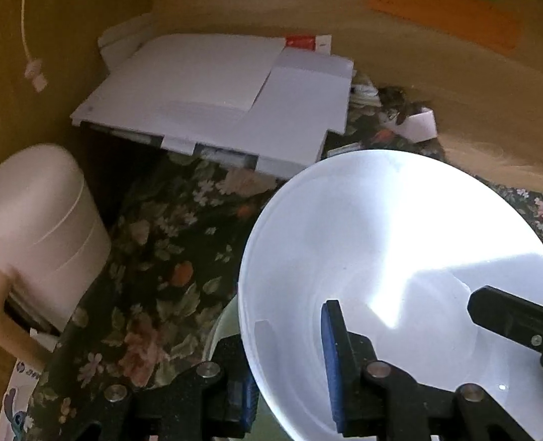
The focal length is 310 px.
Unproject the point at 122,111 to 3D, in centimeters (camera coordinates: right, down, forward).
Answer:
(-11.6, -8.5, 20.9)

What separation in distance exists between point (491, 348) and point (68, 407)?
24.7 centimetres

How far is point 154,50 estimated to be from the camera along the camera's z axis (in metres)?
0.262

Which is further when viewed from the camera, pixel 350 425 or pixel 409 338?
pixel 409 338

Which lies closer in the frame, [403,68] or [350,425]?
[350,425]

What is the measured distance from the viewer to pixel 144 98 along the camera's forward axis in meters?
0.216

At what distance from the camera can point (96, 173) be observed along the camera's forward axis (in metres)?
0.257

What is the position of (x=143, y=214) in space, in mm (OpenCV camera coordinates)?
(-122, -6, 275)

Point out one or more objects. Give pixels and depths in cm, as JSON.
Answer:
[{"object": "white bowl", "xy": [396, 270], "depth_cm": 14.0}, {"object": "wooden back wall", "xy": [471, 99], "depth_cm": 33.1}, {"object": "cream lidded mug", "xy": [39, 230], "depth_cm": 13.1}]

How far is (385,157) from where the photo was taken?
0.453ft

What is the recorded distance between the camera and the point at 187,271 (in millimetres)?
260

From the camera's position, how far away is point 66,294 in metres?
0.160

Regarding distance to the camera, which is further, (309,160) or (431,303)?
(309,160)

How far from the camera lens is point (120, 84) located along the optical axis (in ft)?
0.755

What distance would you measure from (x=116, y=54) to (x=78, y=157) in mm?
113

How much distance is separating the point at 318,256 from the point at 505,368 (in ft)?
0.363

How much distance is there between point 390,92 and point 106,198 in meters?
0.335

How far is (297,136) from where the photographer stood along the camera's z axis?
19.1 centimetres
